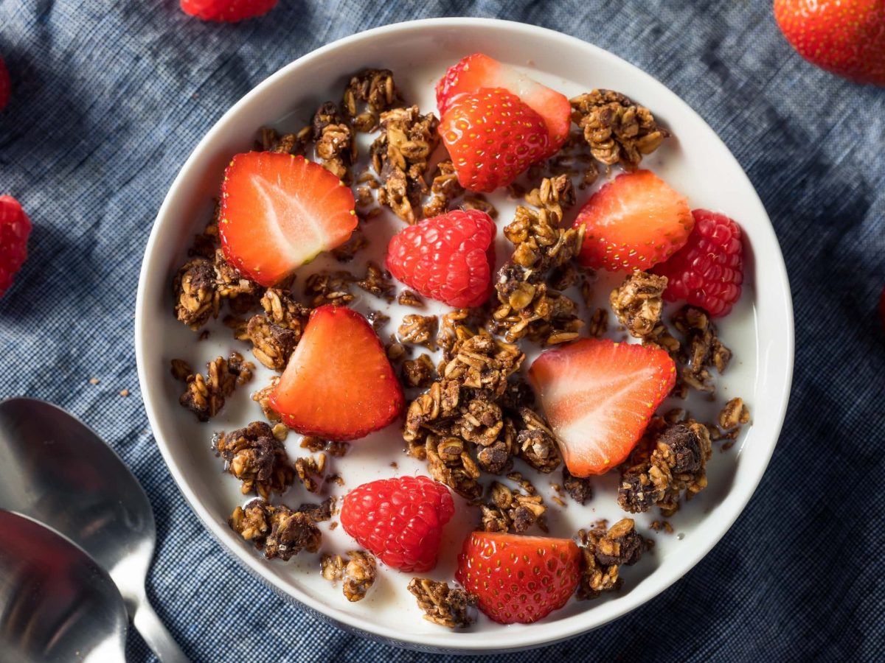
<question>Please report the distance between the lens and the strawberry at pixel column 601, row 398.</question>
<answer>303 mm</answer>
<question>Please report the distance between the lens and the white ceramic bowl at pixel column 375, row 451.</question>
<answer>309 mm</answer>
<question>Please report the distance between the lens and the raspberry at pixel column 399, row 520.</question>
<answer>291 mm</answer>
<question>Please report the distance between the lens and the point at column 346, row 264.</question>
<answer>313 mm</answer>
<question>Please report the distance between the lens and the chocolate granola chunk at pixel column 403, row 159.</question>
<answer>310 mm</answer>
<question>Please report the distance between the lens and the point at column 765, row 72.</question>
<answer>353 mm</answer>
